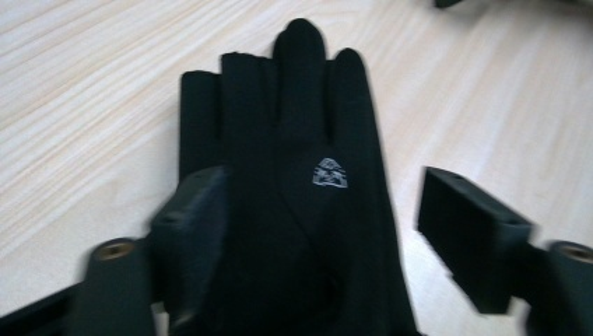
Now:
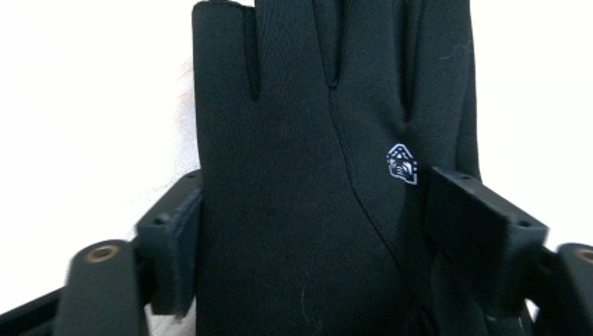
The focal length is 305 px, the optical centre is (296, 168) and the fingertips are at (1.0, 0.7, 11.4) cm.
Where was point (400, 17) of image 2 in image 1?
[323, 88]
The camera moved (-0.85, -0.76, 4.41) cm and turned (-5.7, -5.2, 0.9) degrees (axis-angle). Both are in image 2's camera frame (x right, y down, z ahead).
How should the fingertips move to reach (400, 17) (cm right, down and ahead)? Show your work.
In image 1: (323, 88)
Lens distortion: small
Without the rotation = (323, 88) rotated by (5.7, 5.2, -0.9) degrees = (351, 53)
Disparity in x = 351 - 400 = -49 px
Pixels from centre = 351 - 296 = 55 px
Depth = (focal length × move right - pixels from centre × move ahead) / disparity = (305 × (-0.85) - 55 × 4.41) / (-49) = (-259.25 - 242.55) / (-49) = -501.8 / (-49) = 10.2 cm
Right of the camera = (x - centre x) × depth / focal length = (400 - 296) × 10.2 / 305 = 3.5 cm
Down from the camera = (y - centre y) × depth / focal length = (17 - 168) × 10.2 / 305 = -5.0 cm
Offset = (right, down, depth) - fingertips = (3.5, -5.0, 10.2) - (1.0, 0.7, 11.4) = (2.5, -5.7, -1.2) cm
Between the fingers? no
